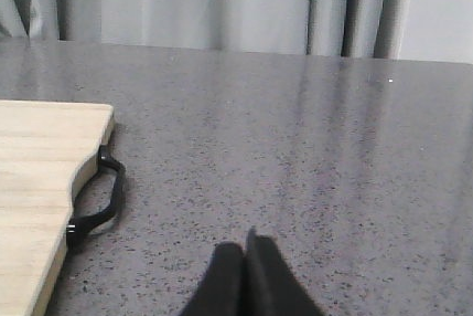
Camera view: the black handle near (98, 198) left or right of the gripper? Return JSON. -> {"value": "left"}
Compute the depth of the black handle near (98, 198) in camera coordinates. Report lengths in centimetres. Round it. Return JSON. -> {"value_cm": 35}
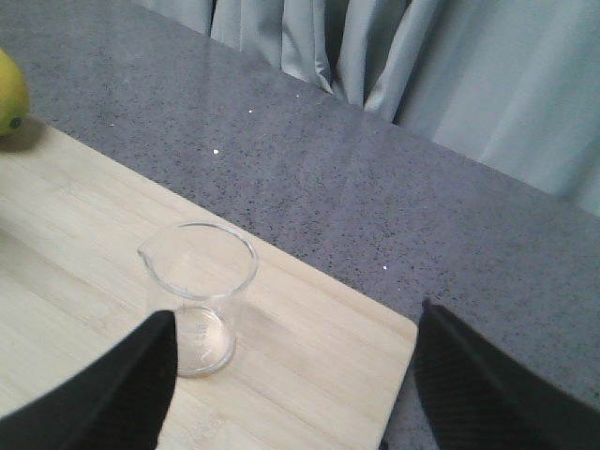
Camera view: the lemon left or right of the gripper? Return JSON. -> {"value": "left"}
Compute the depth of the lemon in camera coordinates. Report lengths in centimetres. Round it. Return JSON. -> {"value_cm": 31}
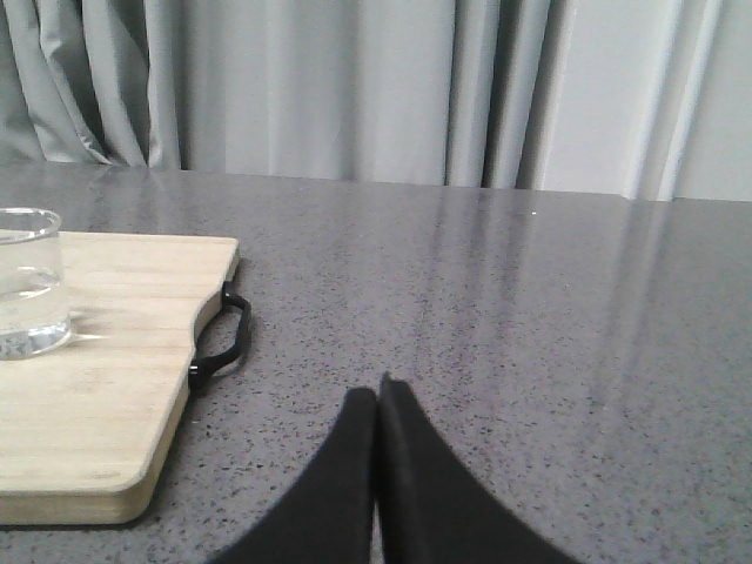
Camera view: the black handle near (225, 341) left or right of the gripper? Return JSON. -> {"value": "left"}
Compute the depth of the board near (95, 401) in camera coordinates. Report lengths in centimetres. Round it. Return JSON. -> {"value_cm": 25}
